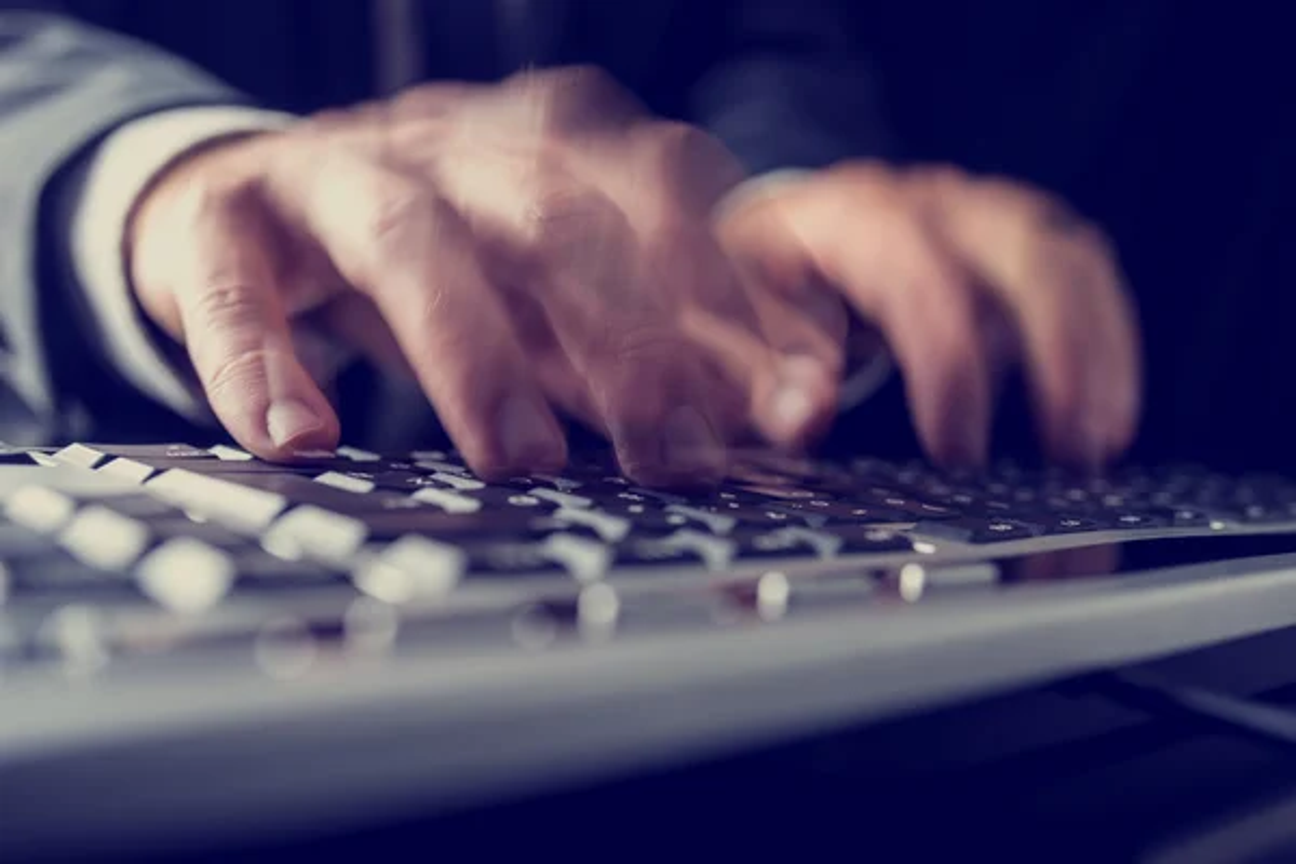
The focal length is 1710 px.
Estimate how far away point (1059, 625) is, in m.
0.248
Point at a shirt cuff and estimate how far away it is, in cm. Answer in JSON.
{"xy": [111, 225], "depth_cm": 41.0}
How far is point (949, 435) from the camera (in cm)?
47.2
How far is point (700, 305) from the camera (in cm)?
47.1
